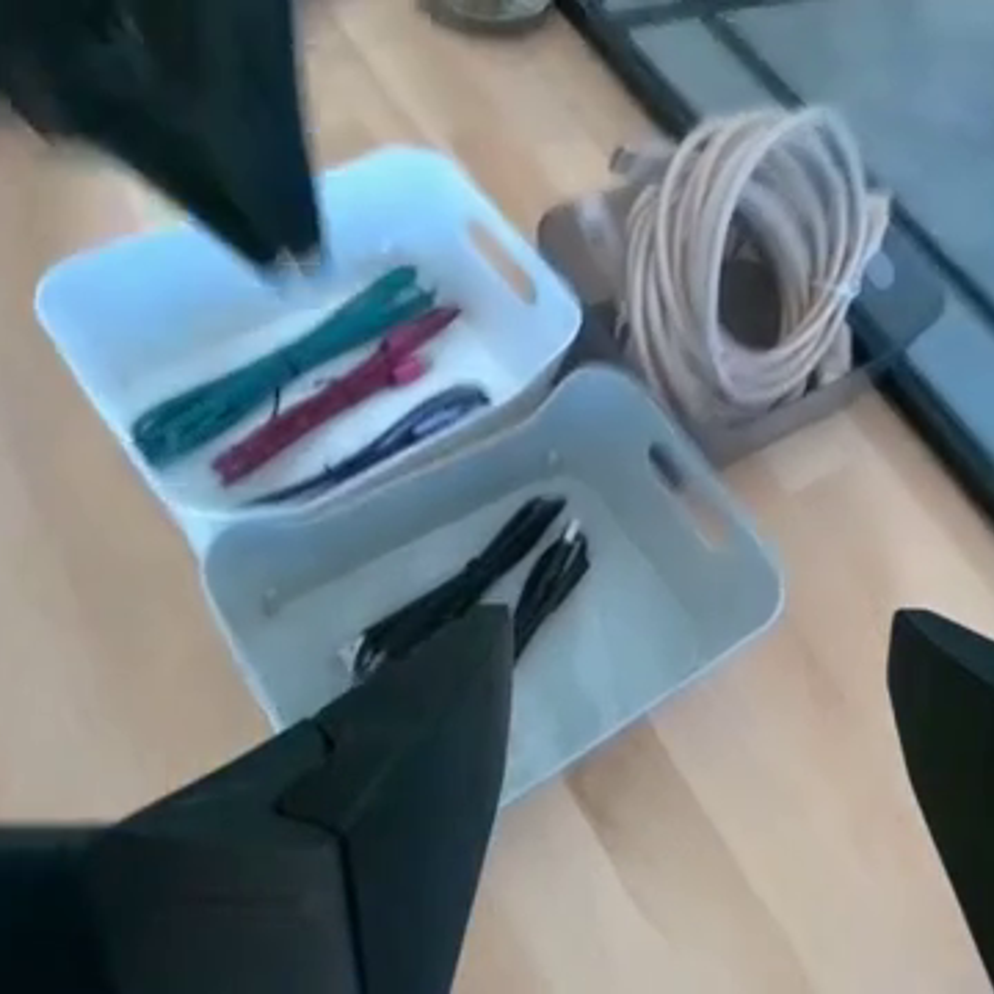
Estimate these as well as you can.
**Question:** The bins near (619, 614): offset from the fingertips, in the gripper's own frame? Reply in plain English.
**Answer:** It's 1.5 cm to the left, 14.8 cm down and 28.5 cm forward.

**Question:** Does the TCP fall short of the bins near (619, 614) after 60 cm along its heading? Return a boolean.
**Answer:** False

